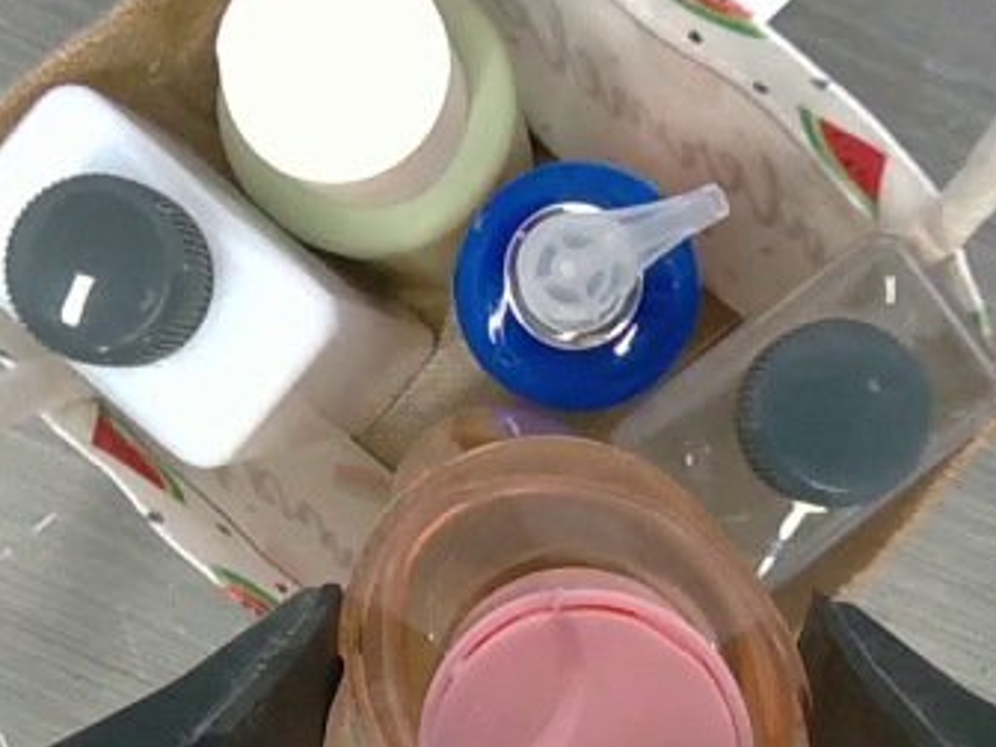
**Question:** The black cap located at x=108, y=259 to the pink cap located at x=588, y=745, how far?
**Answer:** 147 millimeters.

**Question:** From this photo, how wide is the black cap located at x=108, y=259?
**Answer:** 36 millimeters.

**Question:** Which is further into the scene, the black cap located at x=108, y=259 or the bag?
**Answer:** The bag.

